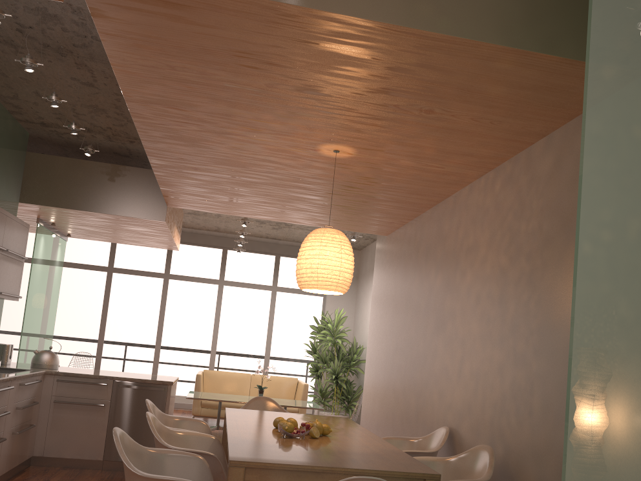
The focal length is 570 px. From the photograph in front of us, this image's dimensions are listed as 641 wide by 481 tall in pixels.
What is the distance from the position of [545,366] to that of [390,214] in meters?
2.92

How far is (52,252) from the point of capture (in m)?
7.70

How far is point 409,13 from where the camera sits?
8.60 ft

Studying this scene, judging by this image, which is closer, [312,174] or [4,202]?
[312,174]

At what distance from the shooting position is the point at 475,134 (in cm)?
367

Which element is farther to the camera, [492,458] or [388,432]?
[388,432]

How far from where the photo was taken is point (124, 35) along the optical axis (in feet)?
9.56

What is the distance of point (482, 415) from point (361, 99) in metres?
2.24

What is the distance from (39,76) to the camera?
4.94 m

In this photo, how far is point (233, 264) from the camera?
1093cm

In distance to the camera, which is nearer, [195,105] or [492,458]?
[492,458]

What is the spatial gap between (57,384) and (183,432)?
2.25 meters

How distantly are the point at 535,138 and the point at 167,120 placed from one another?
2.41 m

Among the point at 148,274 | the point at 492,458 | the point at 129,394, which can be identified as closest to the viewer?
the point at 492,458

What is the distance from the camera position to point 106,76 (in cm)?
481

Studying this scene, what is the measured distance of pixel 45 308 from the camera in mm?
7590

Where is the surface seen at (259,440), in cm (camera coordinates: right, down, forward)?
(-35, 113, 313)

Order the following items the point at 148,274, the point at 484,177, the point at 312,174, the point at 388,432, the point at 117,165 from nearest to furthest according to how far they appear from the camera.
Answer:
the point at 484,177 < the point at 312,174 < the point at 388,432 < the point at 117,165 < the point at 148,274

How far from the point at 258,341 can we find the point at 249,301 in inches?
31.1

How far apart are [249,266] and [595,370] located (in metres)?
9.84

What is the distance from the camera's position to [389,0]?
2615 mm

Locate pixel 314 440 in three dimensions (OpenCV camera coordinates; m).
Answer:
(-0.04, 1.20, 3.32)

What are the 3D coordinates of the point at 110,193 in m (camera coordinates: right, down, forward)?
(-2.34, -0.52, 6.44)
